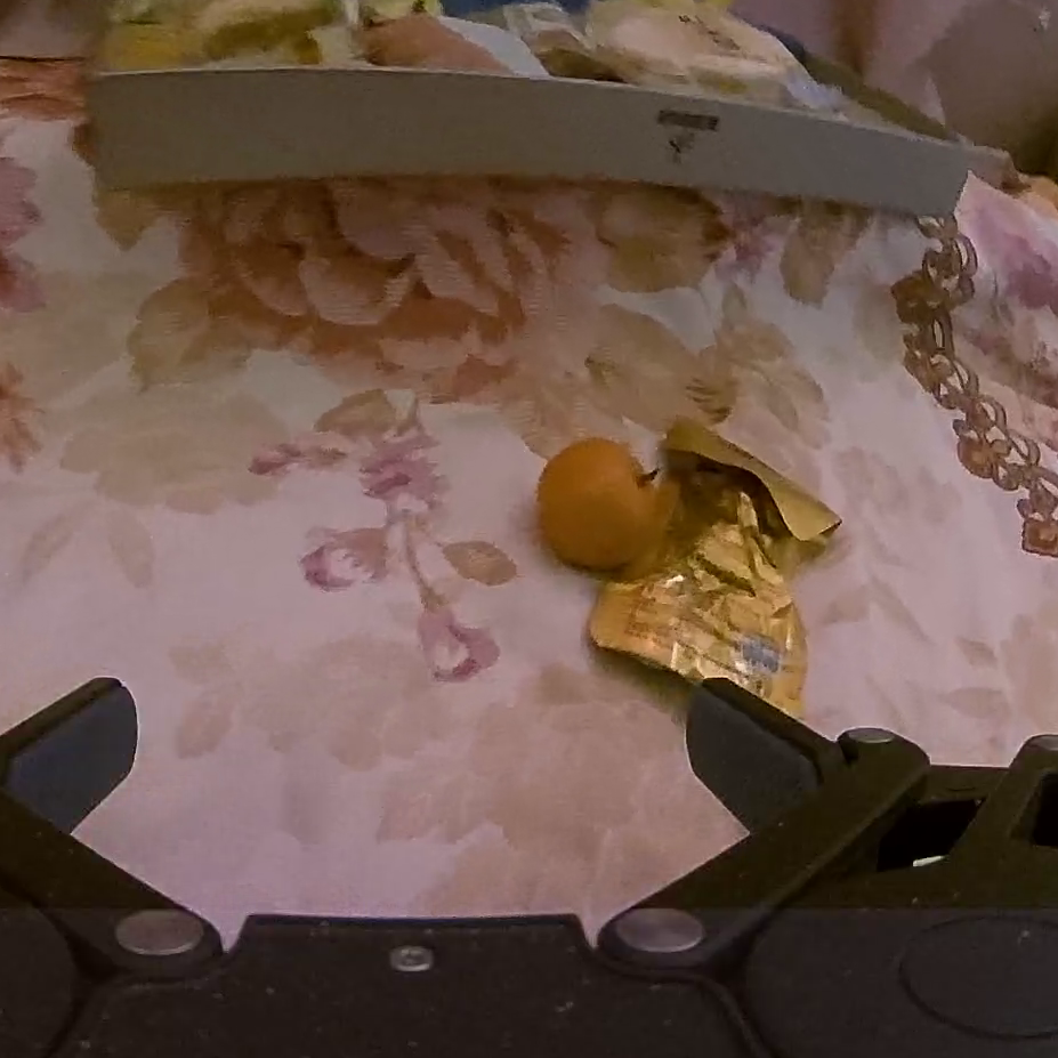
(1) Which side of the photo is the gold snack pouch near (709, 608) on, left or right?
Solution: right
(2) Cropping away the half of the image with the gold snack pouch, which half would be kept, left or right?
Solution: left
